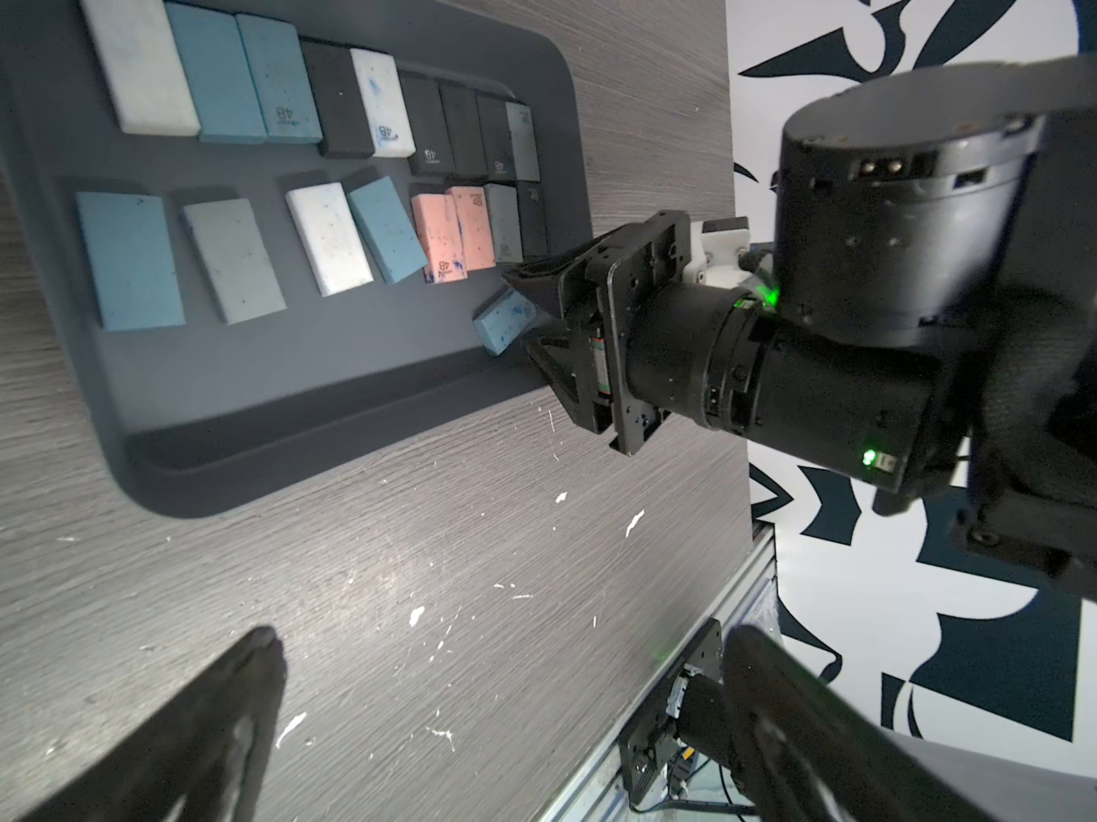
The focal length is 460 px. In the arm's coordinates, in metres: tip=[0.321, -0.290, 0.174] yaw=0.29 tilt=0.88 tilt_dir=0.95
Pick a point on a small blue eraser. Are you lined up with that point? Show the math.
Small blue eraser: at (206, 32)
Where the gripper would land if lowered straight down: (258, 520)
Offset right in the picture ≈ -0.027 m
Offset up in the picture ≈ 0.185 m
Picture right, in the arm's axes = (cos(yaw), sin(yaw)) = (cos(0.29), sin(0.29)) = (0.958, 0.286)
Picture up, in the arm's axes = (-sin(yaw), cos(yaw)) = (-0.286, 0.958)
Move = offset right × picture right + offset up × picture up = -0.027 × (0.958, 0.286) + 0.185 × (-0.286, 0.958) = (-0.079, 0.170) m
Target = tip + move = (0.321, -0.290) + (-0.079, 0.170) = (0.242, -0.120) m
Length of the move = √((-0.079)² + 0.170²) = 0.187 m
Lined up (within 0.02 m)? 0.187 ≥ 0.02, so no
